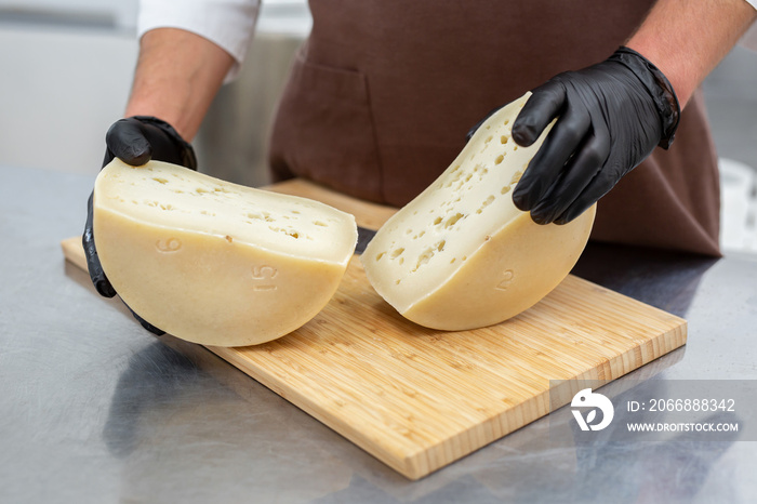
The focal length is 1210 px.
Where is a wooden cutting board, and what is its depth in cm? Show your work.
Location: (439, 367)
Edge pixels: (76, 263), (686, 336)
Apparent span = sqrt((686 - 76)^2 + (336 - 263)^2) = 614 px
Actual span: about 45.2 cm
Depth = focal length * actual span / apparent span = 1210 * 45.2 / 614 = 89.1 cm
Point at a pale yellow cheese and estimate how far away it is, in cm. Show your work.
Location: (217, 252)
Edge pixels: (94, 224), (339, 282)
Apparent span = sqrt((339 - 94)^2 + (282 - 224)^2) = 252 px
Actual span: about 18.0 cm
Depth = focal length * actual span / apparent span = 1210 * 18.0 / 252 = 86.4 cm
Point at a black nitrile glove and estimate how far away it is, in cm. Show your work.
Location: (134, 153)
Edge pixels: (100, 293), (151, 118)
Apparent span = sqrt((151 - 100)^2 + (293 - 118)^2) = 182 px
Actual span: about 14.3 cm
Depth = focal length * actual span / apparent span = 1210 * 14.3 / 182 = 95.1 cm
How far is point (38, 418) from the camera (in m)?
0.835
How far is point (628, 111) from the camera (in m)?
0.880
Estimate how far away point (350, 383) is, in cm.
86.2
